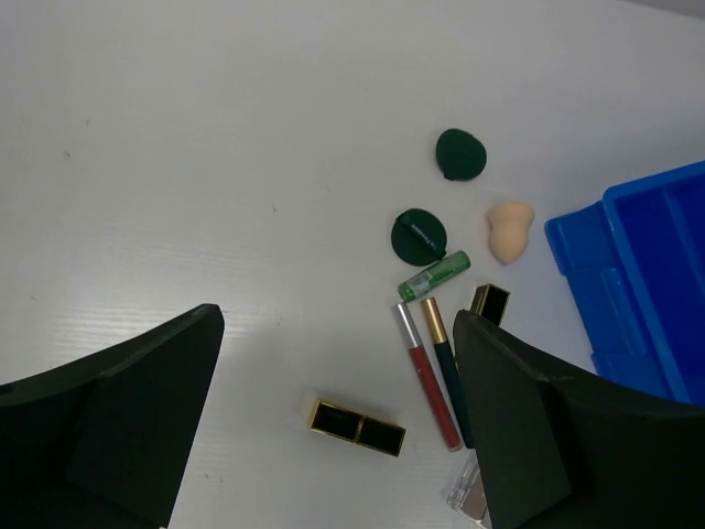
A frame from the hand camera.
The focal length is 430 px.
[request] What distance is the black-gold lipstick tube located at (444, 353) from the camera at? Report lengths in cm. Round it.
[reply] 37 centimetres
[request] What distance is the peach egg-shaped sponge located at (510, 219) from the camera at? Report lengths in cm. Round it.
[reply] 38 centimetres
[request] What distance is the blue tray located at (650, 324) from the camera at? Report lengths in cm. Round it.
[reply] 34 centimetres
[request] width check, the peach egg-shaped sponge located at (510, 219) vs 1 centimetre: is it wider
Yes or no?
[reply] yes
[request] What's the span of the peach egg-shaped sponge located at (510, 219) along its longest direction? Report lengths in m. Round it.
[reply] 0.05 metres
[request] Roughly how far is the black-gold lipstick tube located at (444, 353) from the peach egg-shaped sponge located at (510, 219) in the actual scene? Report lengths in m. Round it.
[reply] 0.13 metres
